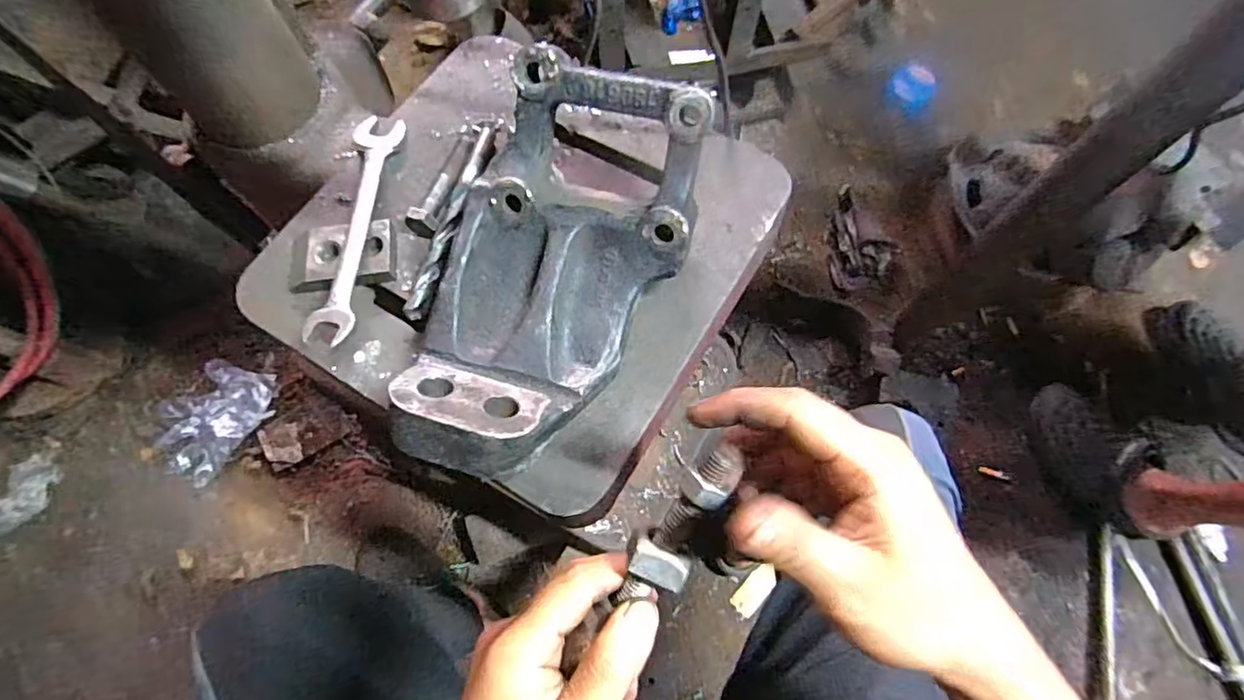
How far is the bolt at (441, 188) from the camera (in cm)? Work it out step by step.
Edge pixels: (463, 134), (418, 236)
Real size ≈ 8.0 cm
Apparent size = √((463 - 418)² + (236 - 134)²) = 111 px
Focal length ≈ 600 px
Depth = focal length × real size / apparent size = 600 × 8.0 / 111 = 43.2 cm
